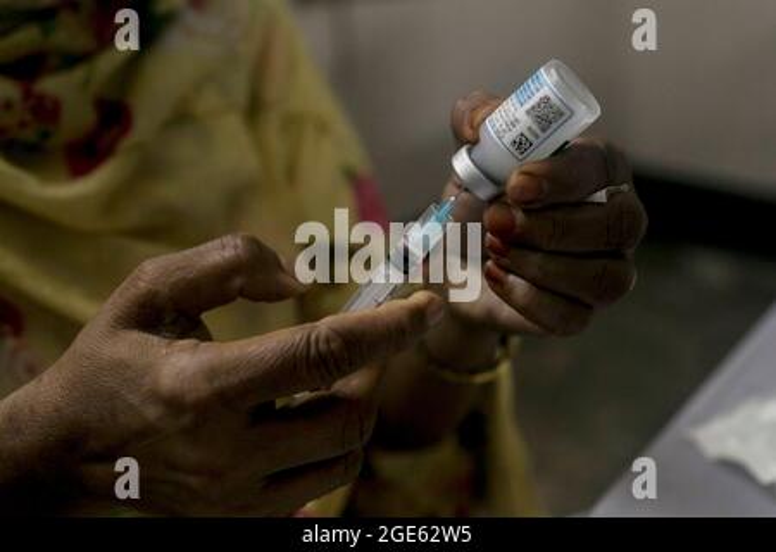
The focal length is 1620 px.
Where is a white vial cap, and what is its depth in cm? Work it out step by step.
Position in the image: (473, 176)
Opposite edges: (456, 152), (490, 199)
Size in pixels = √((490 - 456)² + (199 - 152)²) = 58 px
Actual size ≈ 2.0 cm
Depth = focal length × actual size / size in pixels = 1620 × 2.0 / 58 = 55.9 cm
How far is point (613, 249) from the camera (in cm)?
58.5
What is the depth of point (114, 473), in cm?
56.9
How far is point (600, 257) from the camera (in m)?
0.586
